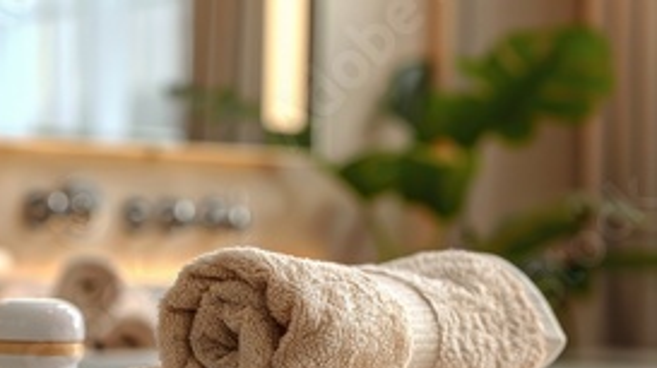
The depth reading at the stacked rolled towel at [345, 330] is 1.32 metres.
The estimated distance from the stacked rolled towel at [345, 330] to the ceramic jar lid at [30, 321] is 0.21 metres.
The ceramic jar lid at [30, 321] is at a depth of 1.46 metres.
